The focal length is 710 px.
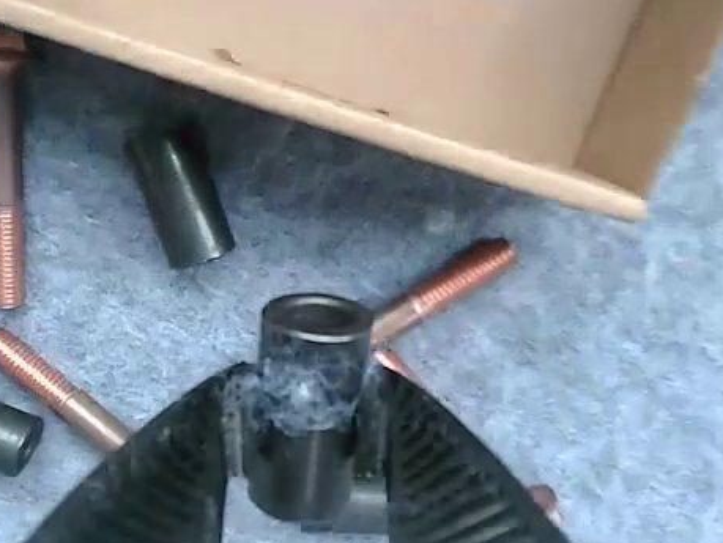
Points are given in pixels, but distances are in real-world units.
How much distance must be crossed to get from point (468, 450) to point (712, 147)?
0.409 feet

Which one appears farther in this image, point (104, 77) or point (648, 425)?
point (648, 425)

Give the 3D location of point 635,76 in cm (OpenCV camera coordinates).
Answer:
(6.2, -4.4, 16.1)

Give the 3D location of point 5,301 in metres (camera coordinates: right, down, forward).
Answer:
(-0.095, 0.008, 0.190)

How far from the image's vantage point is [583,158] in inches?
6.96

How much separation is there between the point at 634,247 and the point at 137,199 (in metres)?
0.134

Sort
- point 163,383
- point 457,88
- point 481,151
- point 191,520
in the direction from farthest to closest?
point 163,383
point 457,88
point 481,151
point 191,520

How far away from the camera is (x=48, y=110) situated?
18.2cm

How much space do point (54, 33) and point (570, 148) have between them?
12.3cm

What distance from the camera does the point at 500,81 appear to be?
0.586 feet

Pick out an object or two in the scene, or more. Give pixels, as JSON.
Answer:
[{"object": "sleeve", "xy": [314, 336]}]

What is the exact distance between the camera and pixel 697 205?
0.190m

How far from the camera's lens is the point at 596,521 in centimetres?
21.5

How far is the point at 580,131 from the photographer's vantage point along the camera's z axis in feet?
0.595

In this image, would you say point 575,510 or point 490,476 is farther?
point 575,510

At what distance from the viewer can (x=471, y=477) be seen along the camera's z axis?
0.326ft

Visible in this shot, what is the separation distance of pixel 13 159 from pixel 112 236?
31 millimetres

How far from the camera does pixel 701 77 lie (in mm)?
133
